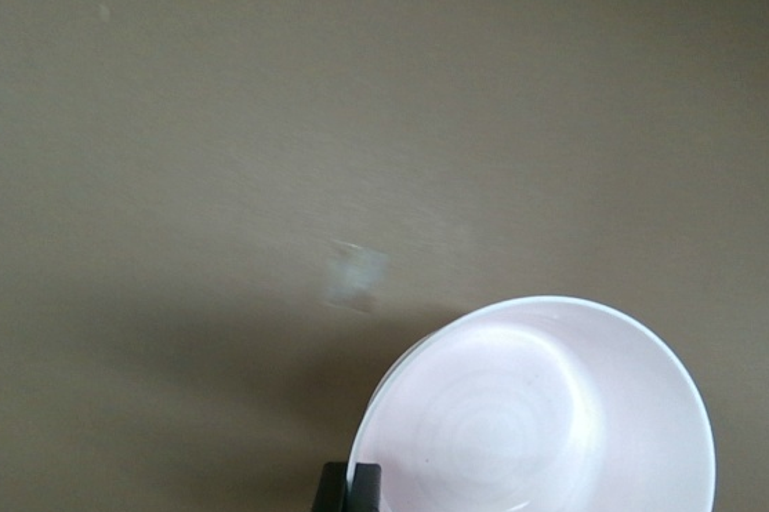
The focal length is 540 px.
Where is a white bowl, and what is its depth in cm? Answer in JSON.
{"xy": [540, 428], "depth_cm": 20.3}
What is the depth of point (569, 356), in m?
0.192
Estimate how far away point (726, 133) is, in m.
0.257
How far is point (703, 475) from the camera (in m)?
0.163
